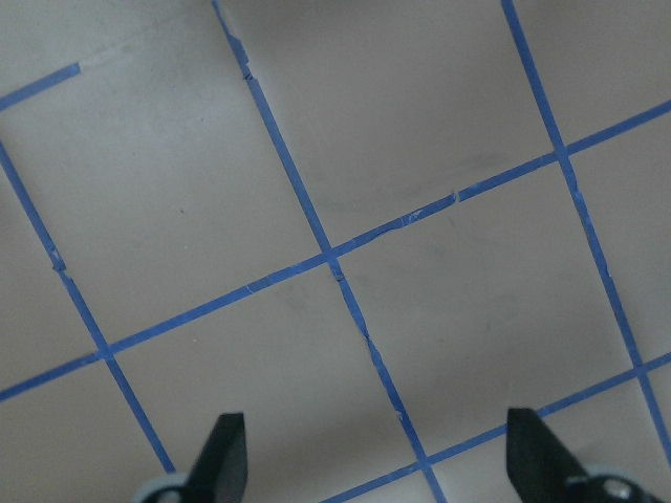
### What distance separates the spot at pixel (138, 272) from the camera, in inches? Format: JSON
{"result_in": 18.7}

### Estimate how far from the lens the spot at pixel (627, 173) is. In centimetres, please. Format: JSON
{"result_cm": 46.1}

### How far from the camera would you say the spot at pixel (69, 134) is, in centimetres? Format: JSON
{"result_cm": 45.5}

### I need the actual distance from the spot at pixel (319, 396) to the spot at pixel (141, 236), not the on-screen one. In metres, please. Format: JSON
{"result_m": 0.238}

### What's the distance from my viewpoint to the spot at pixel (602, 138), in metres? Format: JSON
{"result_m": 0.456}

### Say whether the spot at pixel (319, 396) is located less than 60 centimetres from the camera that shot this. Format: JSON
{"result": true}

